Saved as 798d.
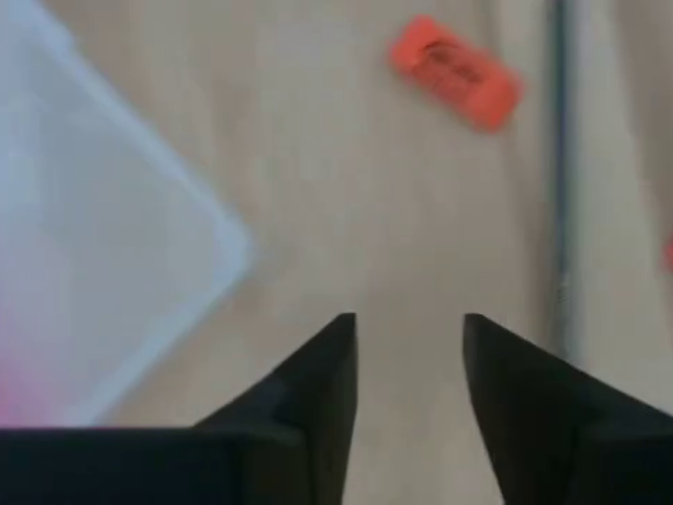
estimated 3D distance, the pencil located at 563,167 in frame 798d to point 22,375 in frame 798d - 0.223 m
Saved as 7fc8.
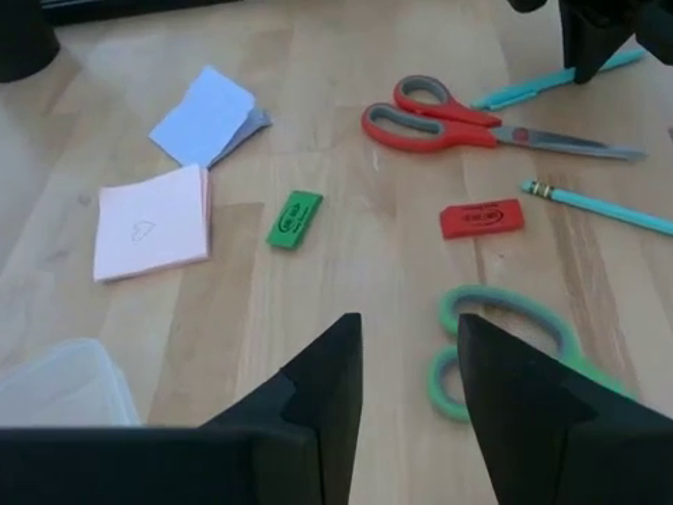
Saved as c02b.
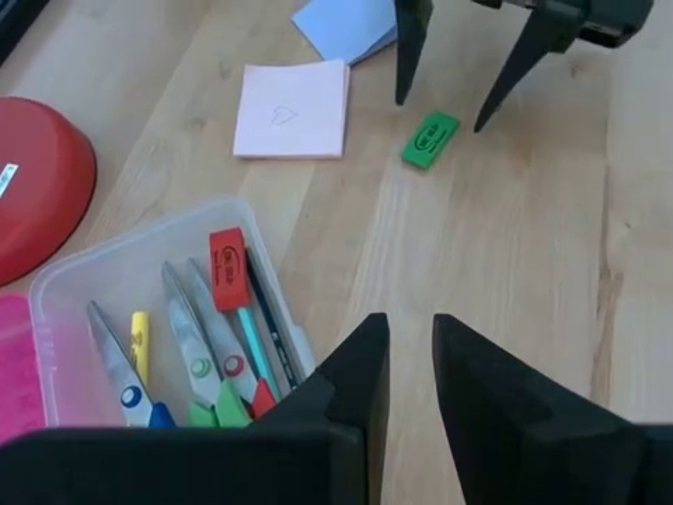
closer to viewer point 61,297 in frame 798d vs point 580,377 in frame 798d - Point 580,377 in frame 798d
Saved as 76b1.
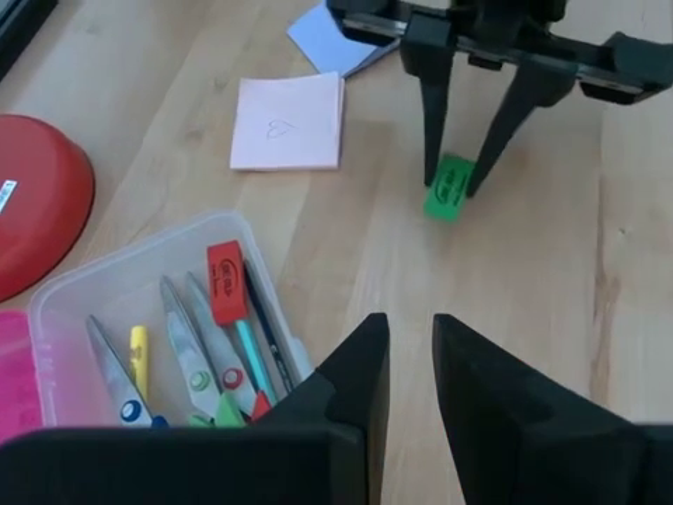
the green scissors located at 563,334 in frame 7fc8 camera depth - 0.223 m
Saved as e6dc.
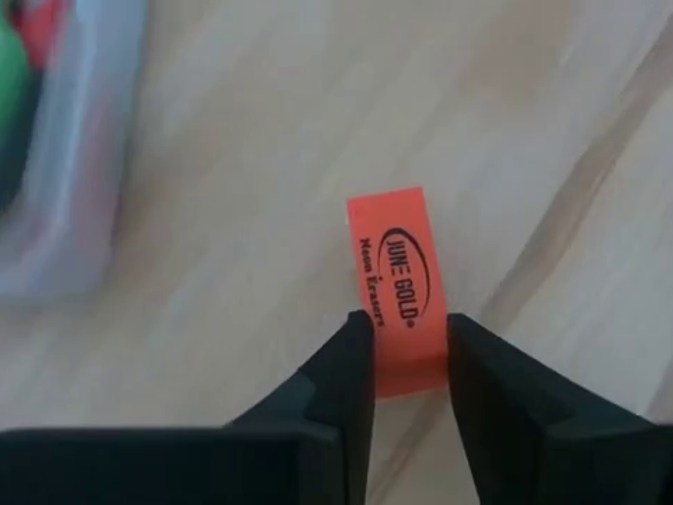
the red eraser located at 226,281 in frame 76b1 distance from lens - 0.273 m
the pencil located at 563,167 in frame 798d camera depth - 0.163 m
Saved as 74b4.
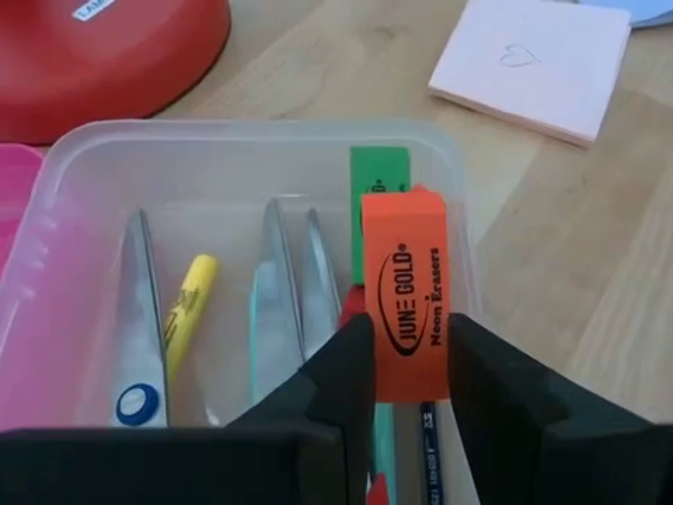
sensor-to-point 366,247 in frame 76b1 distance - 0.287 m
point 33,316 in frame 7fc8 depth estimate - 0.308 m
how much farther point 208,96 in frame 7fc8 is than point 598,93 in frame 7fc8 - 0.053 m
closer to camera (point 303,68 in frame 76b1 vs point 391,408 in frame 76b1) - Point 391,408 in frame 76b1
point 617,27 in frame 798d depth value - 0.162 m
